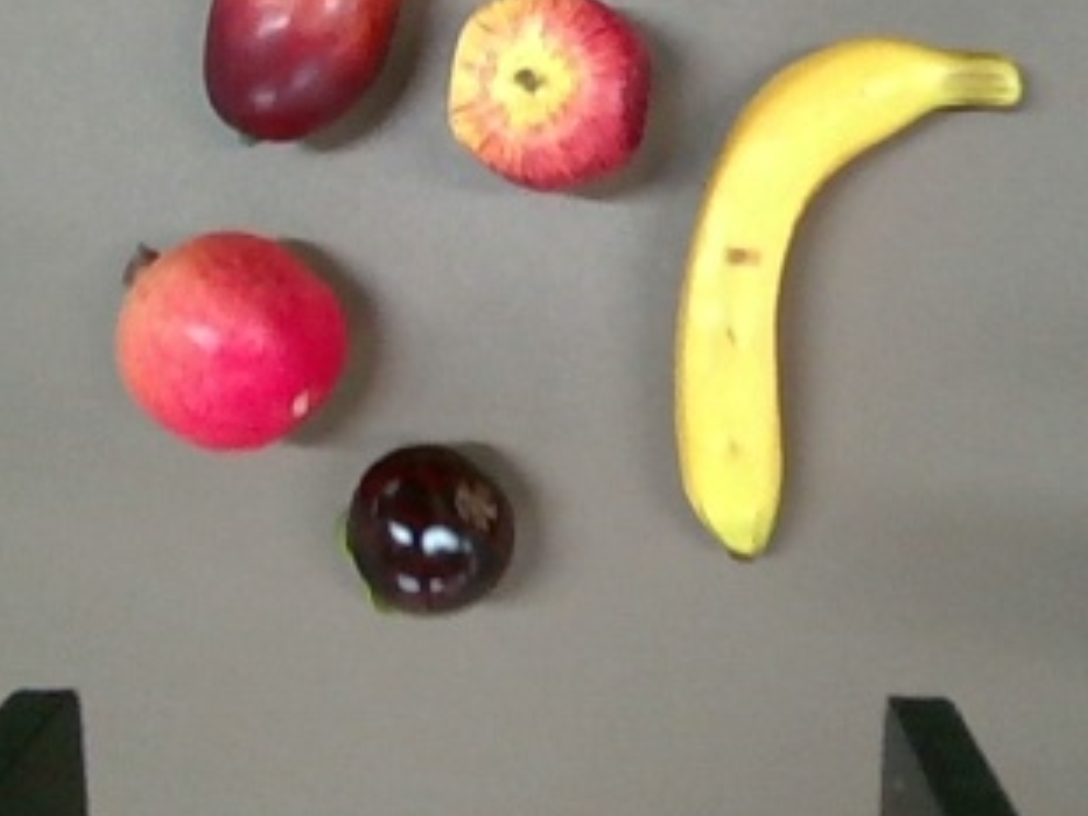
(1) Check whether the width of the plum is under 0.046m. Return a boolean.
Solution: false
